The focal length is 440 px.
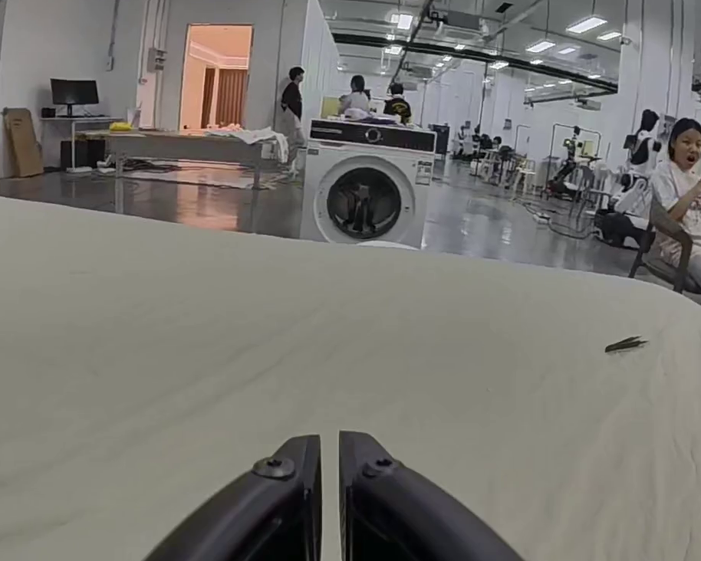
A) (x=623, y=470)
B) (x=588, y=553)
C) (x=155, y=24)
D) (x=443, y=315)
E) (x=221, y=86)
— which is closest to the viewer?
(x=588, y=553)

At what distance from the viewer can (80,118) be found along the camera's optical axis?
494.2 cm

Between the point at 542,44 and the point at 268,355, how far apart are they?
8.391 metres

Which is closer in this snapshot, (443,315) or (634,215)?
(443,315)

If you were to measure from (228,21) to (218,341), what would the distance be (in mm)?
7206

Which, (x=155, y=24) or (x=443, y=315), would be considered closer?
(x=443, y=315)

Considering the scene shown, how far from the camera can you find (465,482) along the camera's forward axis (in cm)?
30.8

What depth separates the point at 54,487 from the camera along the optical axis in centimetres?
23.6

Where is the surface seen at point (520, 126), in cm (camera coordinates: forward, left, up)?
(710.9, -306.5, 270.8)

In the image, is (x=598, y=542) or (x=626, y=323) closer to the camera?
(x=598, y=542)

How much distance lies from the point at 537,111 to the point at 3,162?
839.5cm

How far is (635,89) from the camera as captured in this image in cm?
550.2

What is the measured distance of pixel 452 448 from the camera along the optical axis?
0.346 metres

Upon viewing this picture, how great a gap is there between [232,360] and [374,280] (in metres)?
0.345

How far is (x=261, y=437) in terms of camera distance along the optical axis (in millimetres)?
334

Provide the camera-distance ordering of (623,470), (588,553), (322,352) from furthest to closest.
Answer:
1. (322,352)
2. (623,470)
3. (588,553)

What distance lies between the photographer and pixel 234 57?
641.2 cm

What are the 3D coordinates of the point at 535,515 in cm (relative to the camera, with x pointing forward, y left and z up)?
(27.4, -13.6, -17.4)

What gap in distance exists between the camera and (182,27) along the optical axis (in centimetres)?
598.6

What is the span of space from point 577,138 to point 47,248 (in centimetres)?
817.9

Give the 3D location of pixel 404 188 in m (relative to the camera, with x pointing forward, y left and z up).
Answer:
(2.004, -0.256, 0.428)

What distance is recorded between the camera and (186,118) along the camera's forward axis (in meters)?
6.664

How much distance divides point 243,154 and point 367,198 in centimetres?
64.7
